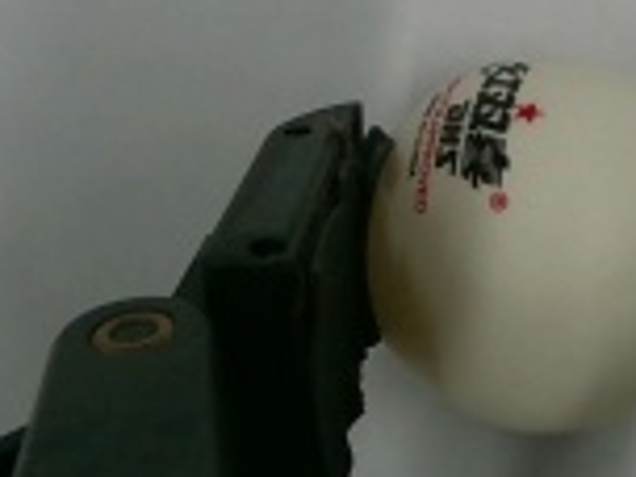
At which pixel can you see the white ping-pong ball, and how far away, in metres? [554, 248], 0.070m
